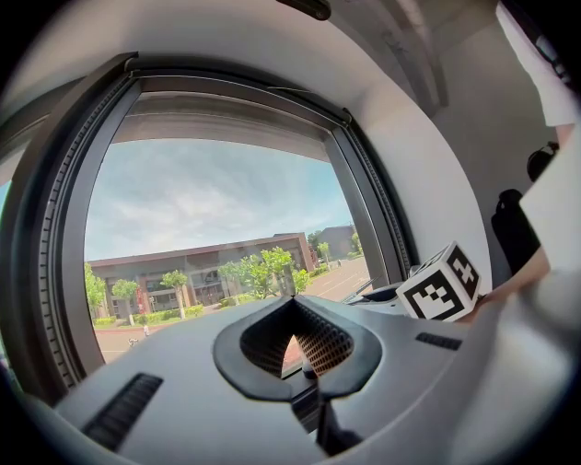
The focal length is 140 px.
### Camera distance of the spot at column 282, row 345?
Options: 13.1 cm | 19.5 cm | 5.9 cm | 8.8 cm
8.8 cm

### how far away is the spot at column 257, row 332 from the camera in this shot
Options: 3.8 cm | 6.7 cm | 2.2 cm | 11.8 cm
6.7 cm

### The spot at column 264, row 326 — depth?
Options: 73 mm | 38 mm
73 mm

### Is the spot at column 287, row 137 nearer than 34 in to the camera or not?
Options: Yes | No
Yes

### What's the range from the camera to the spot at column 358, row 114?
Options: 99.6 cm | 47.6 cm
47.6 cm

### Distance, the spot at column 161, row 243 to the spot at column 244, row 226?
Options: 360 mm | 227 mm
227 mm

